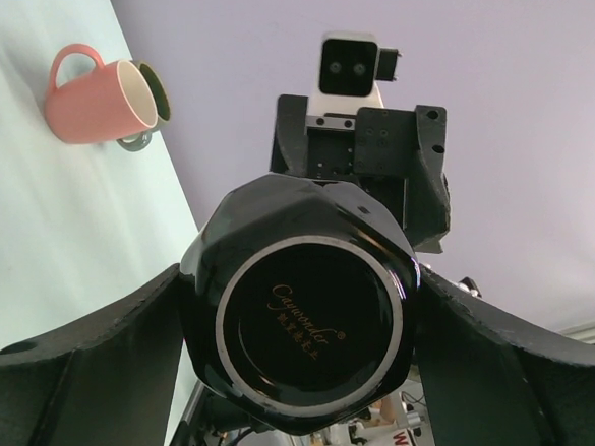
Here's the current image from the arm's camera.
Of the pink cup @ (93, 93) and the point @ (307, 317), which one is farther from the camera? The pink cup.
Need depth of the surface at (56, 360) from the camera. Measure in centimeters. About 6.5 centimetres.
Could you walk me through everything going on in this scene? A shiny black faceted object with a round label reading "Caywonder" is held up close to the camera between dark gripper fingers. To the left, a pink mug lies on its side on a white table, with another mug partly hidden behind it. Part of a black robot arm or gripper stands against a pale wall, with some clutter below.
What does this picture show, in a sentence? A gripper holds a glossy black faceted object near the camera, beside a white table with mugs on it and a black robotic device in the background.
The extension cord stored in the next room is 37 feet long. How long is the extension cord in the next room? 37 feet
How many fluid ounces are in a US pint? 16 fluid ounces
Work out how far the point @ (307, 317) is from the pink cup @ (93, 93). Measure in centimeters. About 43.4 centimetres.
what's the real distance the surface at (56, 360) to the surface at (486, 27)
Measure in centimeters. About 89.2 centimetres.
